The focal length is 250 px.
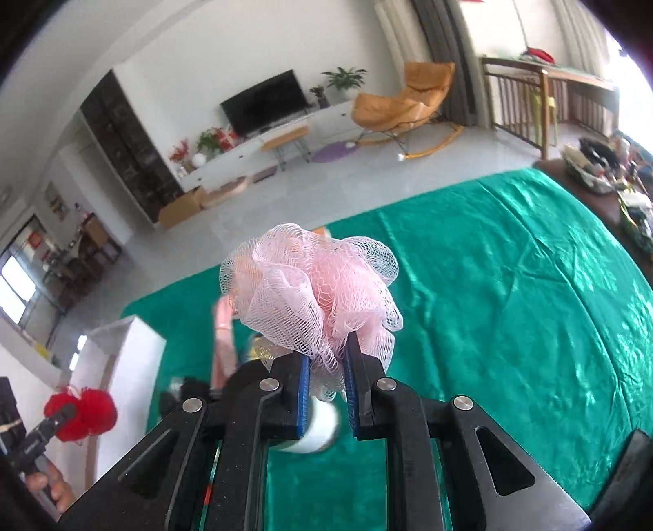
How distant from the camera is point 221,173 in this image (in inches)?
102.99

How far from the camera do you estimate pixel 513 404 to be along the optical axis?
0.194m

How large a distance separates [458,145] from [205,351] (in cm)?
213.1

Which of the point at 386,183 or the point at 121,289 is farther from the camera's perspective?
the point at 121,289

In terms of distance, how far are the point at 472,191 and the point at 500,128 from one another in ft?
6.859

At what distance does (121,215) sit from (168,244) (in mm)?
2121

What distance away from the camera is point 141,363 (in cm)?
39.3

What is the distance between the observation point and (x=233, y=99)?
2157 mm

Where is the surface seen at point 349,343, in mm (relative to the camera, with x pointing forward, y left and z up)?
(101, -11, -30)

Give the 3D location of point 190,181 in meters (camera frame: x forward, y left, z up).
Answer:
(2.629, 1.621, 1.086)

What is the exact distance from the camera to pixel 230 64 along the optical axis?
1.883 metres

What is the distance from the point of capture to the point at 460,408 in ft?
0.199

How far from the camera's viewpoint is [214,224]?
2195 millimetres

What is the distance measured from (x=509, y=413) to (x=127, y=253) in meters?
4.352

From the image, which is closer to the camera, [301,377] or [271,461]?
[301,377]

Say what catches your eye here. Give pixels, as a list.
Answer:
- pink mesh pouf (316, 290)

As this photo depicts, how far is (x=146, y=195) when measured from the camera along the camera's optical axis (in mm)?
2709

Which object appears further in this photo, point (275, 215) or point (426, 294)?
point (275, 215)
